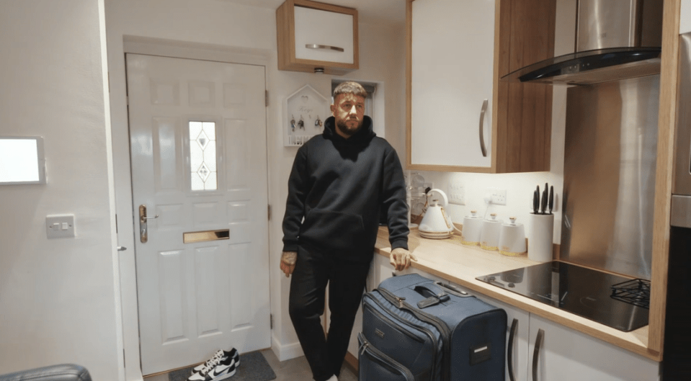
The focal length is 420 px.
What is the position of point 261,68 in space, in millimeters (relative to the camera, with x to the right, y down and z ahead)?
(-544, -785, 2709)

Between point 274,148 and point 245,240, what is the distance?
0.63 metres

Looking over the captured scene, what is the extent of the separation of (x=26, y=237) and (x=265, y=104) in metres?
1.53

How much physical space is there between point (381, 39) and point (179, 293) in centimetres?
216

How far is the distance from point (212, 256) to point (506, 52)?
204 cm

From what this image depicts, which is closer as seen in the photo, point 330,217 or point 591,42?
point 591,42

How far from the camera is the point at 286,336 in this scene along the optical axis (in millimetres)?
2775

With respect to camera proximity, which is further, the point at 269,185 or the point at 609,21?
the point at 269,185

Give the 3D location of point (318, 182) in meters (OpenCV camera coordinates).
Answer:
(-0.14, -0.04, 2.17)

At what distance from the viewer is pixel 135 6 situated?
2266 millimetres

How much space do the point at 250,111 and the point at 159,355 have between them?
5.28 ft

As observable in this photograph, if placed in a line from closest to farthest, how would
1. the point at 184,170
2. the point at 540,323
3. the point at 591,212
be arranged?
the point at 540,323 → the point at 591,212 → the point at 184,170

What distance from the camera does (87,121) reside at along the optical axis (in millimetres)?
1641

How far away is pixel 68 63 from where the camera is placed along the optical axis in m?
1.60

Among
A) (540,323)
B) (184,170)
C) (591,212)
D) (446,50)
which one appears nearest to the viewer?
(540,323)

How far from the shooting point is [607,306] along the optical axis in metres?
1.36

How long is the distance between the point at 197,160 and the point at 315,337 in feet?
4.21

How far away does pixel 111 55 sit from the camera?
225 cm

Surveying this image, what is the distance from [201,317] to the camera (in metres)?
2.67

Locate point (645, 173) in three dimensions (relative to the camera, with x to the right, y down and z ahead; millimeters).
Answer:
(1150, -64, 1611)

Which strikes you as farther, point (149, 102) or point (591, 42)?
point (149, 102)

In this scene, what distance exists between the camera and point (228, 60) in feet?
8.59

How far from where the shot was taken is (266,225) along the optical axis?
2.80 metres
